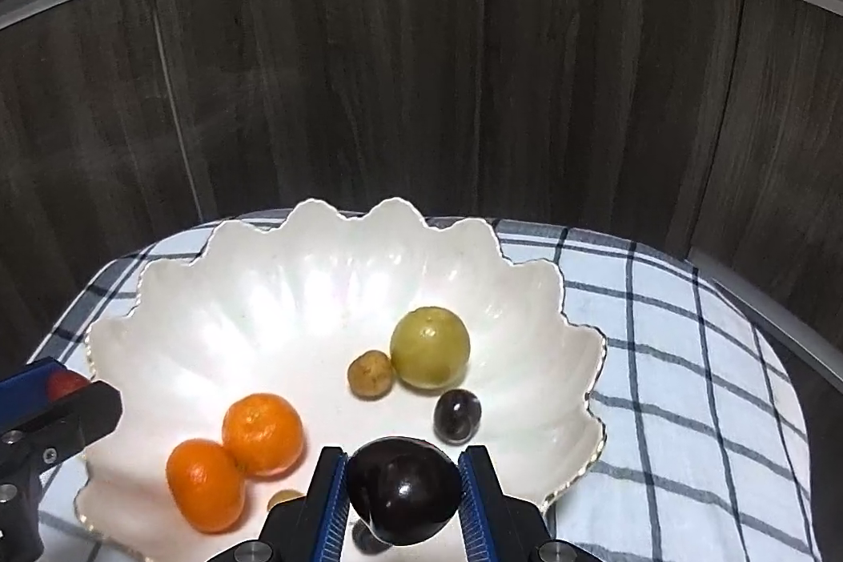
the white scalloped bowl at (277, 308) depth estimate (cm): 33.6
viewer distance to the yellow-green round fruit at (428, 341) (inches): 10.7
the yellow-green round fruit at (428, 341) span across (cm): 4.5
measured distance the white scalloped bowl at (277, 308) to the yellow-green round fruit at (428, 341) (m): 0.122
